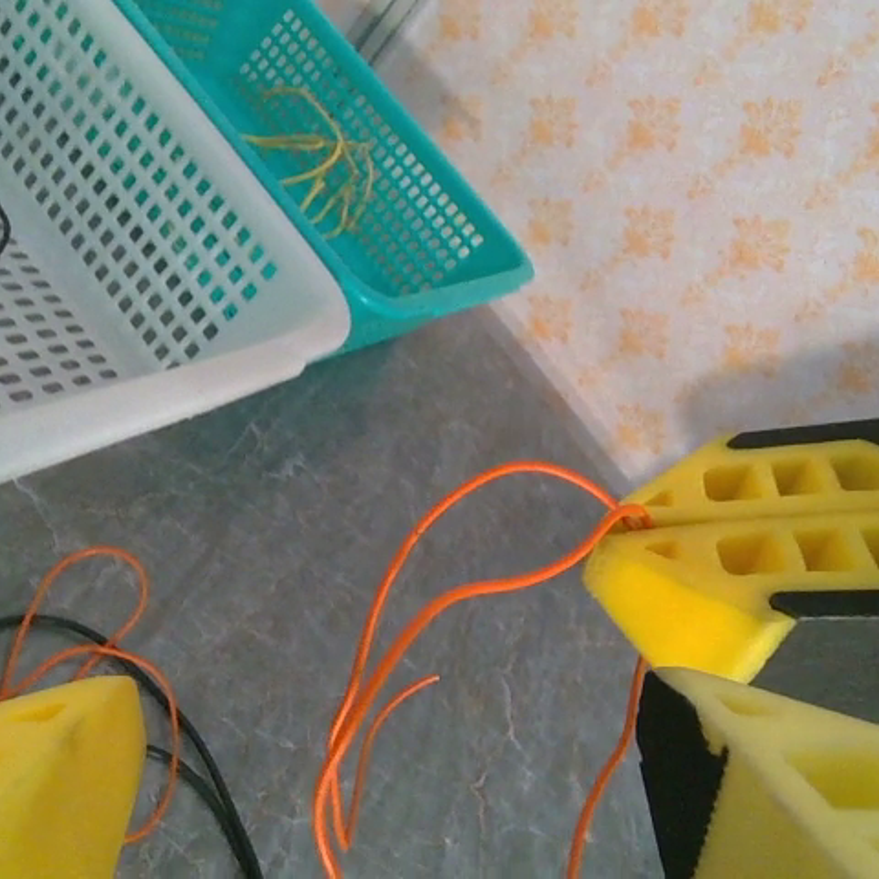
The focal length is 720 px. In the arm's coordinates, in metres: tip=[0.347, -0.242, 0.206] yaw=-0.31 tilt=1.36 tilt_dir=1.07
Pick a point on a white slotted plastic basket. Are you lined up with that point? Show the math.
White slotted plastic basket: at (154, 293)
Going straight down, the gripper lands: below the picture
Offset right in the picture ≈ -0.029 m
Offset up in the picture ≈ 0.263 m
Picture right, in the arm's axes = (cos(yaw), sin(yaw)) = (cos(-0.31), sin(-0.31)) = (0.952, -0.305)
Picture up, in the arm's axes = (-sin(yaw), cos(yaw)) = (0.305, 0.952)
Move = offset right × picture right + offset up × picture up = -0.029 × (0.952, -0.305) + 0.263 × (0.305, 0.952) = (0.053, 0.259) m
New position = tip + move = (0.347, -0.242) + (0.053, 0.259) = (0.400, 0.017) m
Length of the move = √(0.053² + 0.259²) = 0.264 m
Lined up (within 0.02 m)? 0.264 ≥ 0.02, so no
